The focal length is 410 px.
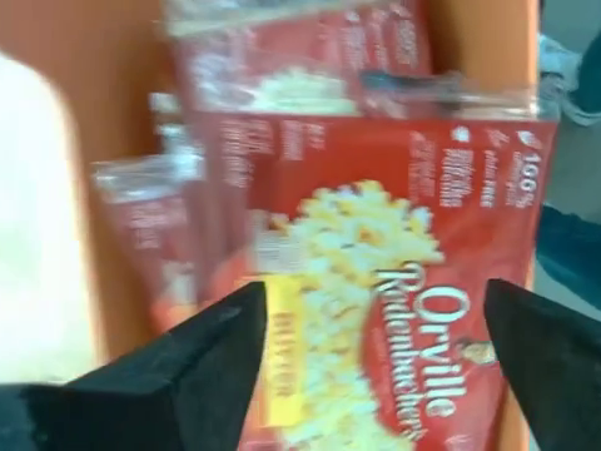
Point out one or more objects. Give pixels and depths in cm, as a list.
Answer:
- topmost bag [376, 238]: 13.4 cm

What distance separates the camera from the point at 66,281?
0.908ft

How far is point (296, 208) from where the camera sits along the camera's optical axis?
0.442ft

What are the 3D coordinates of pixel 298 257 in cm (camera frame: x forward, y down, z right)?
(13.8, 1.1, 0.0)

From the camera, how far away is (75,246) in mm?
272

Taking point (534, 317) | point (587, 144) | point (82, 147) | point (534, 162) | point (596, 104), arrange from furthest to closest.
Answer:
point (587, 144) > point (596, 104) > point (82, 147) > point (534, 162) > point (534, 317)

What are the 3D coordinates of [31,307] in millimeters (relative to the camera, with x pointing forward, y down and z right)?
(282, 54, -175)

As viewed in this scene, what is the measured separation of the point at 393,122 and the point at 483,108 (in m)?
0.032

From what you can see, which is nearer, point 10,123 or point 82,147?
point 82,147

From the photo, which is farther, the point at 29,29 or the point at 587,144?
the point at 587,144

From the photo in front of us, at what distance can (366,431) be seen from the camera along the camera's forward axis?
0.153 meters

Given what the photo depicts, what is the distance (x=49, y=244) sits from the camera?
0.274 meters

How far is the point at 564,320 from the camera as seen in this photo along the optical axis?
0.073 metres

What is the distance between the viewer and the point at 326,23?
0.161 meters

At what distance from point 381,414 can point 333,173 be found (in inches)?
3.63

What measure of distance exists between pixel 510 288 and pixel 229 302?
0.214 ft

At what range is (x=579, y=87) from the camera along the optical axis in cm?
77.3

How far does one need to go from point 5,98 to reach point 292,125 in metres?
0.222
